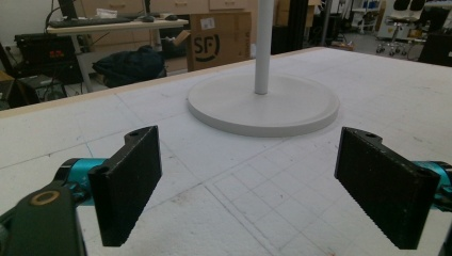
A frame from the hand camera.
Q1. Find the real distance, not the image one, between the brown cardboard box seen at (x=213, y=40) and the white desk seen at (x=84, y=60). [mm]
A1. 1031 millimetres

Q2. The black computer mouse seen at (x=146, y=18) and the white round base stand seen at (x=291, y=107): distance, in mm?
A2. 1643 millimetres

